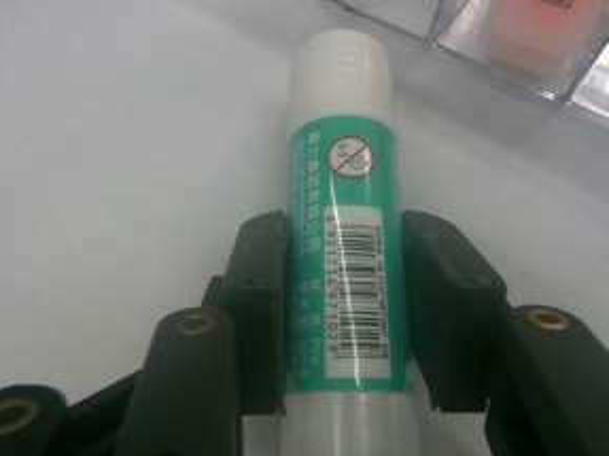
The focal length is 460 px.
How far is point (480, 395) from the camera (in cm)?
7.6
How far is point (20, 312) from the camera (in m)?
0.108
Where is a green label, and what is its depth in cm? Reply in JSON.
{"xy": [346, 344], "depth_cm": 7.9}
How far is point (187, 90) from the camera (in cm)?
13.3
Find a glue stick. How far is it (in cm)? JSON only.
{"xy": [346, 425], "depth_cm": 7.5}
